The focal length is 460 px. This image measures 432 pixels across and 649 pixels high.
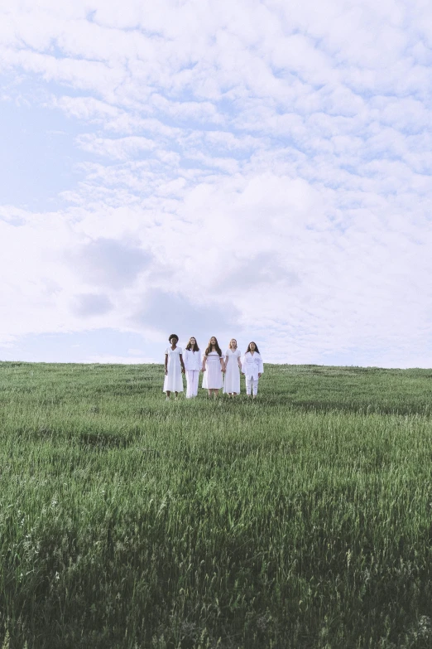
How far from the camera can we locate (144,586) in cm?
375

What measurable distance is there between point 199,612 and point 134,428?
7.26 meters

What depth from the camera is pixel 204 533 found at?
452 centimetres

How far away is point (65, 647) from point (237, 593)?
4.45 ft

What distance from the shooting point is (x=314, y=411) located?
49.9 feet

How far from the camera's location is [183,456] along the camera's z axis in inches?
308

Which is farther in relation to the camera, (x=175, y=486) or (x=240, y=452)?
(x=240, y=452)

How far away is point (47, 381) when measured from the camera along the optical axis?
25734mm

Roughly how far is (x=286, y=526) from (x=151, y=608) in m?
1.71

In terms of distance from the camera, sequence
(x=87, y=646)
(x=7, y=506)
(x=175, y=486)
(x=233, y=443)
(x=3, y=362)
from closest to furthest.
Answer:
1. (x=87, y=646)
2. (x=7, y=506)
3. (x=175, y=486)
4. (x=233, y=443)
5. (x=3, y=362)

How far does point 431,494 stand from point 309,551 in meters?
2.63

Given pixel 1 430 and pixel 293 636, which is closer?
pixel 293 636

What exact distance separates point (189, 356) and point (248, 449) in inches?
437

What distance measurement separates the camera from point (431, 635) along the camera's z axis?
3625mm

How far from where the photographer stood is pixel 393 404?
64.3ft

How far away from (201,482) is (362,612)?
2661mm

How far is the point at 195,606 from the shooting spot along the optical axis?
363 centimetres

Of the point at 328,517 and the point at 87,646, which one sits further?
the point at 328,517

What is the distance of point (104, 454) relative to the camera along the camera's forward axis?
8.03 m

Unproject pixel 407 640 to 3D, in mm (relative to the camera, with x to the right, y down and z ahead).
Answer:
(1428, 2350, 3459)

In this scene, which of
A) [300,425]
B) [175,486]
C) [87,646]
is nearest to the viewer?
[87,646]

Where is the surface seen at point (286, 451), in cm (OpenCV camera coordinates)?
(131, 234, 856)

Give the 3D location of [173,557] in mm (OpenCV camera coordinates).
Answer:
(-390, 2126, 4242)
